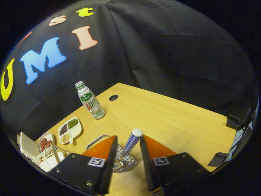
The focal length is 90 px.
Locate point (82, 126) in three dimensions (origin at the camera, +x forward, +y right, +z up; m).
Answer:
(0.364, -0.231, -0.153)

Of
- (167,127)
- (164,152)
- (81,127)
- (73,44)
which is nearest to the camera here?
(164,152)

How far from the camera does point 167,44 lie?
464 mm

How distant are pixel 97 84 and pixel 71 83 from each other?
0.23m

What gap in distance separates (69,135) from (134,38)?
0.86 meters

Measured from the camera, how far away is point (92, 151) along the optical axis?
0.08 meters

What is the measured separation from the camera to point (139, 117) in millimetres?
341

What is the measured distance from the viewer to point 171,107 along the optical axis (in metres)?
0.34

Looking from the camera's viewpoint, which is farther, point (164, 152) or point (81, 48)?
point (81, 48)

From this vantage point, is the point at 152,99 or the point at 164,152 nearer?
the point at 164,152

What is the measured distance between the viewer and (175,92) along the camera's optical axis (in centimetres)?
65.9

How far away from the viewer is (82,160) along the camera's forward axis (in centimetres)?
5.4

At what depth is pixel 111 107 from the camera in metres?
0.45

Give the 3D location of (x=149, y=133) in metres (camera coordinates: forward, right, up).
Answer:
(0.263, 0.062, -0.130)

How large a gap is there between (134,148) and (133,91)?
0.38m

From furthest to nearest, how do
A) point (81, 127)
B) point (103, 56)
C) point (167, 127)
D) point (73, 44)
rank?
point (103, 56), point (73, 44), point (81, 127), point (167, 127)

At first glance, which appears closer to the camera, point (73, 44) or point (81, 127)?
point (81, 127)

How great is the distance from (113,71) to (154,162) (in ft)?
2.68

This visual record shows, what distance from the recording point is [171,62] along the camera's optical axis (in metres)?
0.54

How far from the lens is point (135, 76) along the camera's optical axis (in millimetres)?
827

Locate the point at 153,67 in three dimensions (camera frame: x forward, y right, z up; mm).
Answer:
(665, 185, 288)

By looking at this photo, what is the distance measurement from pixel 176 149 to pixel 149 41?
0.74 meters

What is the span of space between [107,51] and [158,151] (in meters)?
0.84
